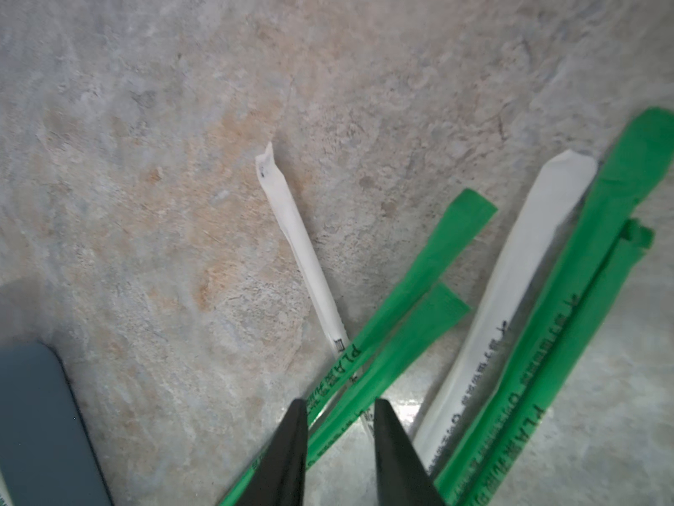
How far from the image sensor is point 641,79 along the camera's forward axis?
84 mm

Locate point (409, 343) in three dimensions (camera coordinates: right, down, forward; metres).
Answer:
(0.028, 0.032, 0.107)

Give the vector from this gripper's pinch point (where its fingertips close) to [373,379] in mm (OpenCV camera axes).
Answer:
(11, -3, 19)

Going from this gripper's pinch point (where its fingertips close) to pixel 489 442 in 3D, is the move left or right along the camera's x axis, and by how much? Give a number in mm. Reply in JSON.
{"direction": "right", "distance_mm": 55}

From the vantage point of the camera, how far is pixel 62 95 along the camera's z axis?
0.534ft

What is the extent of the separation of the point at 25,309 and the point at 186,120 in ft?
0.593

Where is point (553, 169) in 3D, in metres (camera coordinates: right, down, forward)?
(0.074, -0.026, 0.094)

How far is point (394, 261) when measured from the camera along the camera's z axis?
11.6 cm

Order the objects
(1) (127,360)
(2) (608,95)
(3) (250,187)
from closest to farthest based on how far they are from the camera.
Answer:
(2) (608,95)
(3) (250,187)
(1) (127,360)

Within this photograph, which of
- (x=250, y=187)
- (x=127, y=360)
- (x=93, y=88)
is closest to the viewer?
(x=250, y=187)

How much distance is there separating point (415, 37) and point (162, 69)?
0.118 metres

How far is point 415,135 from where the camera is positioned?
10.7 centimetres

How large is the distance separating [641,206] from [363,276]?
3.77 inches

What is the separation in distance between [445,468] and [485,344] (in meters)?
0.055

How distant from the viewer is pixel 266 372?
0.145 metres

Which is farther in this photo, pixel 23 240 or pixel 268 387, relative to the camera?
pixel 23 240

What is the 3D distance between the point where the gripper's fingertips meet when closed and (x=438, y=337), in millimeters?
41

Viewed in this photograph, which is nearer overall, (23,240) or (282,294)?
(282,294)

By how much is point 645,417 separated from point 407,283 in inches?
3.62

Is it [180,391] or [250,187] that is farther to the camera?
[180,391]

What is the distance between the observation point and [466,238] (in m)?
0.096

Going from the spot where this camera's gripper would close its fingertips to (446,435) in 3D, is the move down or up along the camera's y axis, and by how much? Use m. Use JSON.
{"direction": "down", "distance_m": 0.018}

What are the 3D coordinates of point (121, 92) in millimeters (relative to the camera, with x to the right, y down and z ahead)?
(-110, -77, 149)

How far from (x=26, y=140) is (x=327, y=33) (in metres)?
0.196

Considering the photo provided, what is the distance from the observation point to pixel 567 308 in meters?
0.094

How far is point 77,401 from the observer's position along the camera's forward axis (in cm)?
19.6

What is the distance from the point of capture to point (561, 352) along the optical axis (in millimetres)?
97
